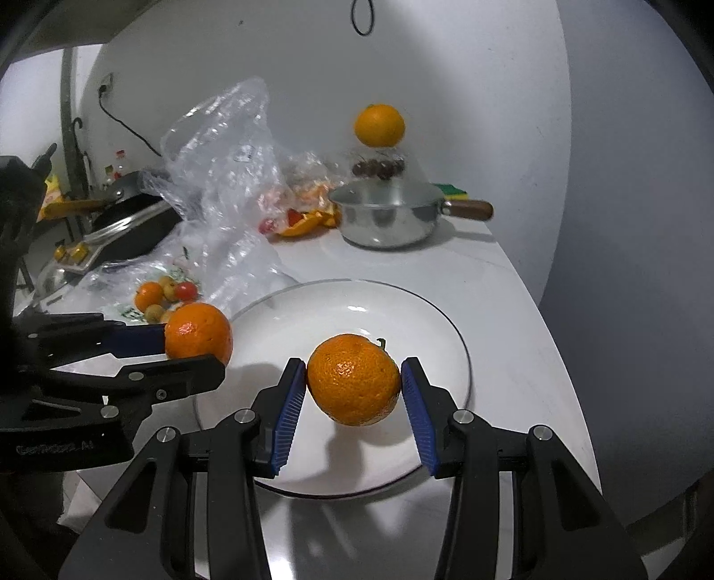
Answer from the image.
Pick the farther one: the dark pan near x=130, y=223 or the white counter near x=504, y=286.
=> The dark pan.
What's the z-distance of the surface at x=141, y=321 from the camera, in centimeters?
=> 26.3 centimeters.
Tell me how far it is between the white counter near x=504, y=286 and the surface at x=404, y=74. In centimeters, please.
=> 51.4 centimeters.
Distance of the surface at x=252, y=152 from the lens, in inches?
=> 14.8 inches.
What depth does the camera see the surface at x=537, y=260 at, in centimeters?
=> 62.7 centimeters.
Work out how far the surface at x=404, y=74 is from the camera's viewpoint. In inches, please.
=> 18.1 inches.
